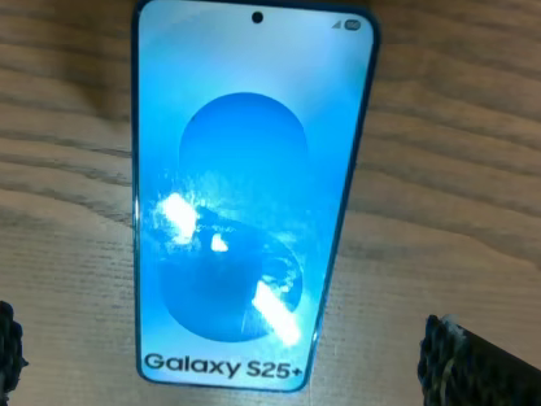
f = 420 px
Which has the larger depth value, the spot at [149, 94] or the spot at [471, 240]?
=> spot at [471, 240]
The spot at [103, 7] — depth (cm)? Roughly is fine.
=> 13
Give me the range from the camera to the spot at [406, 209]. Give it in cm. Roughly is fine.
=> 17
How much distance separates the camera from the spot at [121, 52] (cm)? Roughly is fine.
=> 13
